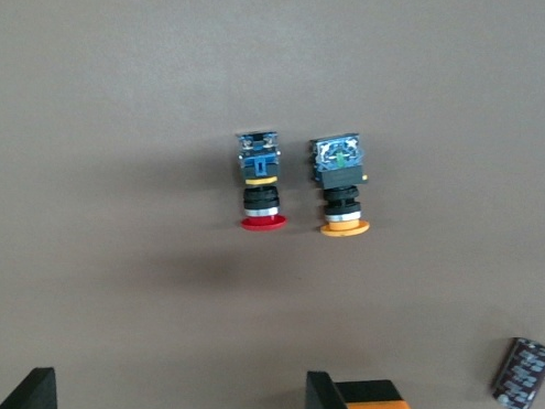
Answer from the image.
The distance between the lens and the black cylinder at (524,375) is 378 mm.
